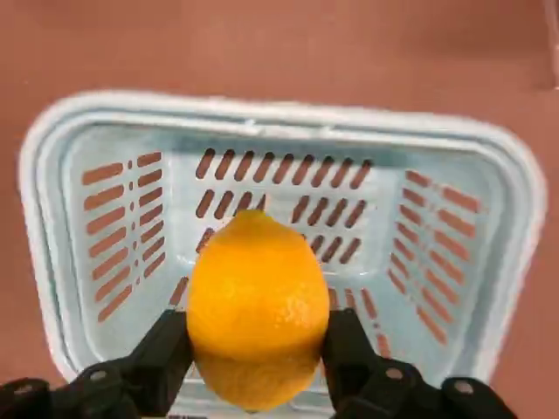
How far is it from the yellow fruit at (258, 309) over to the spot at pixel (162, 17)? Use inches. 13 in
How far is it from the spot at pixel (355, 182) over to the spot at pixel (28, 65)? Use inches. 15 in
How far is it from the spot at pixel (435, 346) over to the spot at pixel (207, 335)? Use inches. 10 in
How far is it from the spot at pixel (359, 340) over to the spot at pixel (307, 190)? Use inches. 11 in
